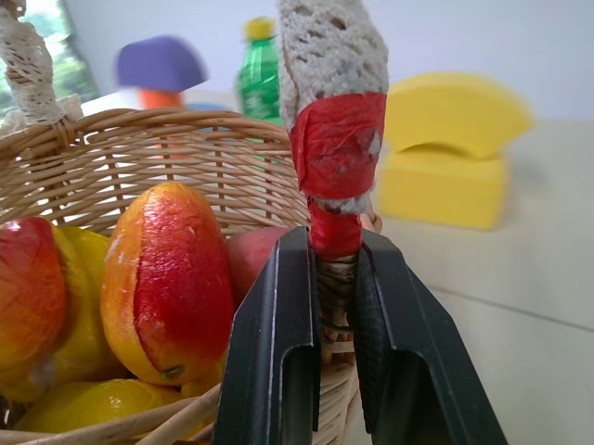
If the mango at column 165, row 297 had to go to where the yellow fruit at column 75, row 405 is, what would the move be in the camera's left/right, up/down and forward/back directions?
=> 1.4 inches to the left, 1.7 inches down, 0.2 inches forward
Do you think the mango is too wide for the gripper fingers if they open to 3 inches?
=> no
